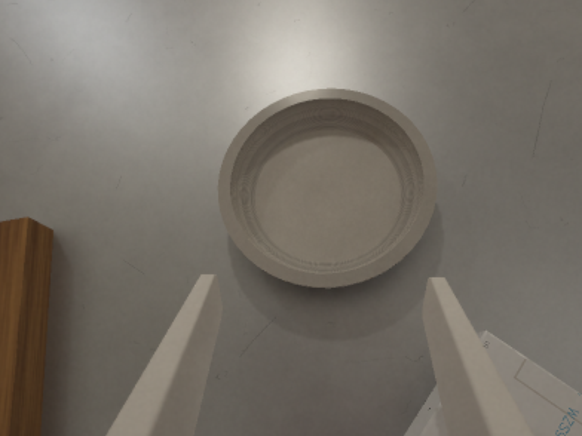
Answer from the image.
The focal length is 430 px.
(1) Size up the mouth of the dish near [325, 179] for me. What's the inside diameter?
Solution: around 7 centimetres
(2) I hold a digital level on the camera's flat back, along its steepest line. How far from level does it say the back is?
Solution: around 23°
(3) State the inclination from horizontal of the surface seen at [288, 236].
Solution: around 0°
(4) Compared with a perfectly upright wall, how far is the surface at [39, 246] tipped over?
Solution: around 0°
